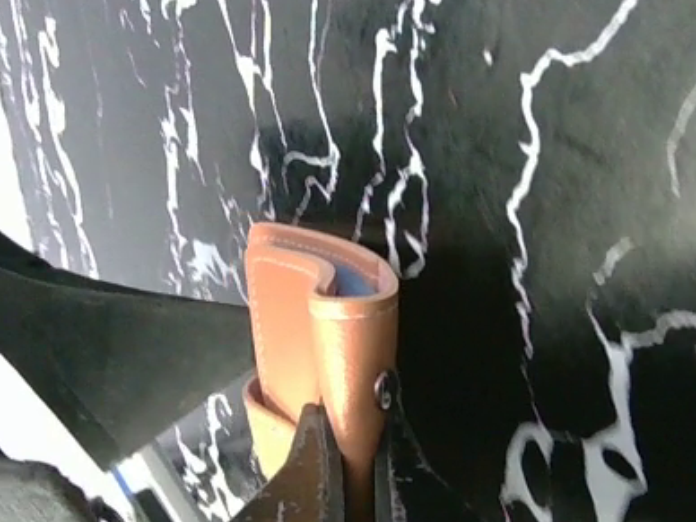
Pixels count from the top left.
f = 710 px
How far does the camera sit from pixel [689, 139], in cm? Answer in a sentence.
Seen from the camera, pixel [689, 139] lies at a depth of 8.2 cm.
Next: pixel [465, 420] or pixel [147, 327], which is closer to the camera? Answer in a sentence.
Depth-wise, of pixel [465, 420] and pixel [147, 327], the nearer is pixel [465, 420].
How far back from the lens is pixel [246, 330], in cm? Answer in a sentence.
Measured from the camera, pixel [246, 330] is 18.9 cm away.
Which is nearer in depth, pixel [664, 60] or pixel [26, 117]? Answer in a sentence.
In the comparison between pixel [664, 60] and pixel [26, 117], the closer to the camera is pixel [664, 60].
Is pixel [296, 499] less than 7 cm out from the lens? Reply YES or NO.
NO
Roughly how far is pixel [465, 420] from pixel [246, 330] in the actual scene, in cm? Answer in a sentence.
Going straight from pixel [465, 420] to pixel [246, 330] covers 7.4 cm.
